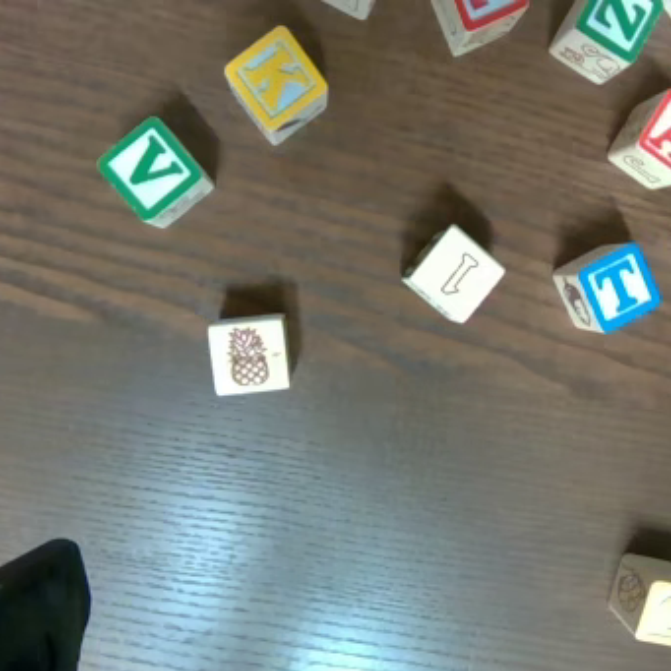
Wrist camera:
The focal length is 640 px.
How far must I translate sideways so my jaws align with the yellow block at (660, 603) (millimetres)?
The left-right offset of the yellow block at (660, 603) with respect to the end effector is 127 mm to the right.
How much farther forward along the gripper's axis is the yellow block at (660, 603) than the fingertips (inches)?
Counting only the direction the gripper points, the yellow block at (660, 603) is ahead of the jaw tips by 5.7 in.
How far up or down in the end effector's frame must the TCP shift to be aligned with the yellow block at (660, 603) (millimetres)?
In the gripper's own frame, the vertical correction needed to align with the yellow block at (660, 603) is 162 mm down.
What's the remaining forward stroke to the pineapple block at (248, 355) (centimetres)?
The axial distance from the jaws to the pineapple block at (248, 355) is 16.3 cm.
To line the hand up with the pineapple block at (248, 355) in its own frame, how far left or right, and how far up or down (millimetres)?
The sideways and vertical offset from the gripper's axis to the pineapple block at (248, 355) is 56 mm to the left and 43 mm down.
